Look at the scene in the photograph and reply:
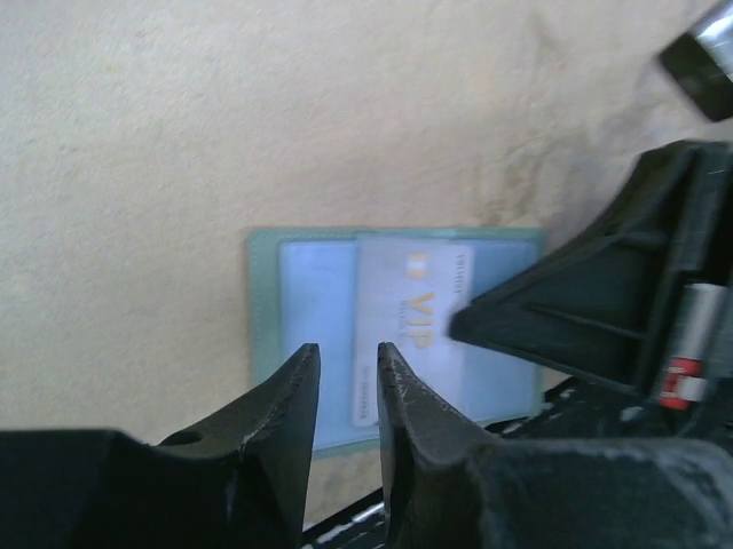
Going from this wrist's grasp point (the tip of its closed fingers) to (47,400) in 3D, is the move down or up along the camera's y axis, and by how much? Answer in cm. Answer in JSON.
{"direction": "down", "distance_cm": 1.9}

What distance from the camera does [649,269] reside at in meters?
0.177

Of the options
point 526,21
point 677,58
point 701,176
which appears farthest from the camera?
point 526,21

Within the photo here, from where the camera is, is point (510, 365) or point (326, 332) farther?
point (510, 365)

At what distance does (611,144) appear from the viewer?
0.871ft

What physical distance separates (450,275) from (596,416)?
146 mm

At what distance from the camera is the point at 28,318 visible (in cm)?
15.5

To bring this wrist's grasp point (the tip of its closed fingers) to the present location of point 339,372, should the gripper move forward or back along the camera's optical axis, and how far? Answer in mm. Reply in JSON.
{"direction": "forward", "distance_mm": 53}

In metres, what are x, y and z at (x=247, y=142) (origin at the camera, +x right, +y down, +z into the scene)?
(-0.051, -0.056, 0.181)

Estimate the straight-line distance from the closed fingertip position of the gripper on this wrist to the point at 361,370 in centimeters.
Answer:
5.9

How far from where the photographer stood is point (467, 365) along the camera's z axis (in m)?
0.228

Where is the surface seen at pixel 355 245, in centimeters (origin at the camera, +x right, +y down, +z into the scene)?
(-0.7, -1.5, 20.1)

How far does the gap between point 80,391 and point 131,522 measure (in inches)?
6.15

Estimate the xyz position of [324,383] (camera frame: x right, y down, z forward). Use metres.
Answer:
(-0.021, 0.047, 0.199)

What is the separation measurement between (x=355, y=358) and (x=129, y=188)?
115 millimetres

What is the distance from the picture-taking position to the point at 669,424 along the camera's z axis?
11.70 inches

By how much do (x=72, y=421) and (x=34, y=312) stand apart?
4.2 cm

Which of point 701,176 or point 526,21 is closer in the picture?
point 701,176

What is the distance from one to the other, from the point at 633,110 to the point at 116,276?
296mm

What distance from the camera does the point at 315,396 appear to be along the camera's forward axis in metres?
0.130

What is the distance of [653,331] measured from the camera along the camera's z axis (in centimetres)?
17.0

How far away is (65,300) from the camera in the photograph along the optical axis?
0.159m

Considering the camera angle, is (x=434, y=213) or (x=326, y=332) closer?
(x=326, y=332)

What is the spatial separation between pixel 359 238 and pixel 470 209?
0.064 m

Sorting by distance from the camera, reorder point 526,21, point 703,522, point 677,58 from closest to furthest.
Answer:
point 703,522 < point 677,58 < point 526,21

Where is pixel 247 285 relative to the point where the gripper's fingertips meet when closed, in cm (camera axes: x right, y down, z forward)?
(-4.3, -2.2, 3.7)

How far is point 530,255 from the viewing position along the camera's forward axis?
24.2cm
